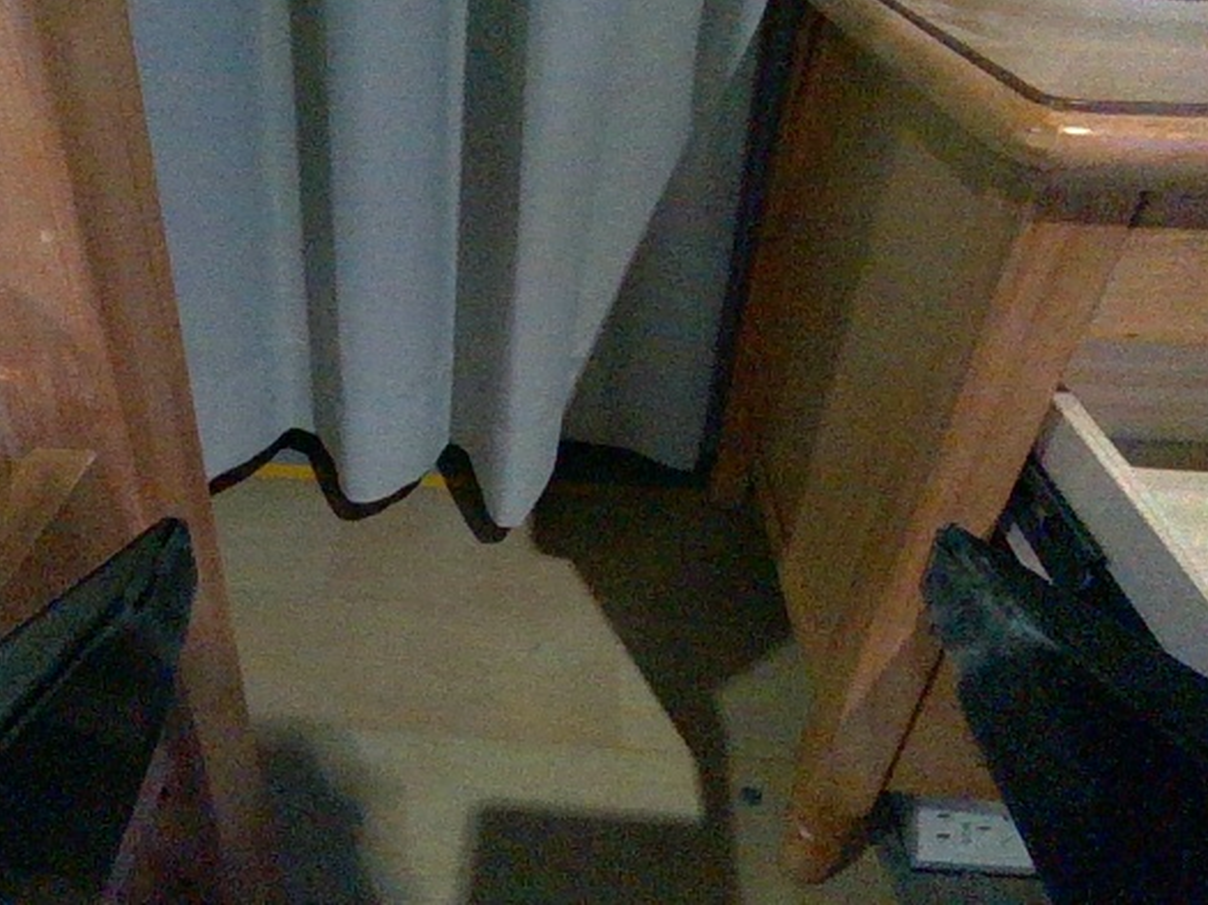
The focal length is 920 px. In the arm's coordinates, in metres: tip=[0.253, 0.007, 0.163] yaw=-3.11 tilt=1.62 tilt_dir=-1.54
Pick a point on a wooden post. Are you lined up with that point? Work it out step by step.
Wooden post: pixel (40, 215)
Where the gripper would land, going straight down: below the picture
Gap right in the picture ~ -0.142 m
Gap up in the picture ~ 0.191 m
Picture right, in the arm's axes = (cos(yaw), sin(yaw)) = (cos(-3.11), sin(-3.11)) = (-1.000, -0.032)
Picture up, in the arm's axes = (-sin(yaw), cos(yaw)) = (0.032, -1.000)
Move = gap right * picture right + gap up * picture up = -0.142 * (-1.000, -0.032) + 0.191 * (0.032, -1.000) = (0.148, -0.186) m
New position = tip + move = (0.253, 0.007) + (0.148, -0.186) = (0.401, -0.179) m
Length of the move = sqrt(0.148**2 + (-0.186)**2) = 0.238 m
Lined up (within 0.02 m)? 0.238 >= 0.02, so no
